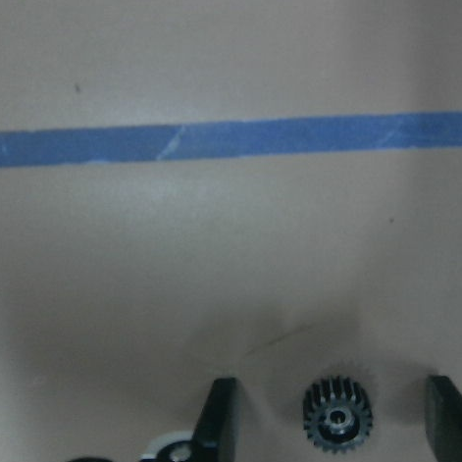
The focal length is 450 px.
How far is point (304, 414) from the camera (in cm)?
14.7
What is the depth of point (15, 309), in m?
0.14
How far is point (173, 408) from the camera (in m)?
0.15
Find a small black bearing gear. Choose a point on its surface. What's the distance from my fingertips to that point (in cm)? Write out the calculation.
Where the fingertips would meet: at (330, 398), depth ≈ 16.0 cm
Small black bearing gear: at (336, 405), depth ≈ 14.1 cm
Ahead = object depth − fingertip depth = 14.1 − 16.0 = -1.9 cm
Right of the fingertips ≈ 0.1 cm
Down from the fingertips ≈ -0.5 cm
Total distance = √(ahead² + right² + down²) = √((-1.9)² + 0.1² + (-0.5)²) = 2.0 cm
